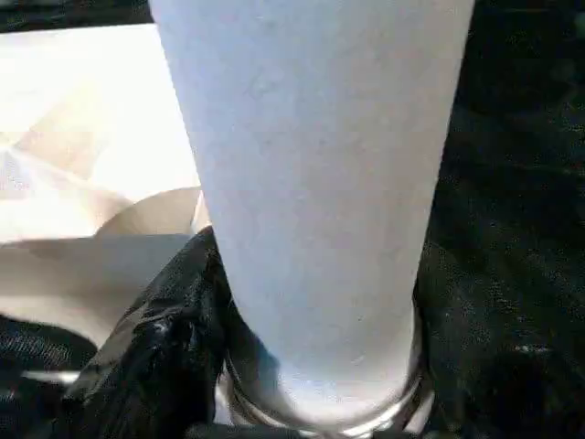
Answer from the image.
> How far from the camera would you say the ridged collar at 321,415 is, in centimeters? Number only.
8.7
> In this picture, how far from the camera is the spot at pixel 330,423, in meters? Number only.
0.088
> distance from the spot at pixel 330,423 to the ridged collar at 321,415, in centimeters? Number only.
0.3
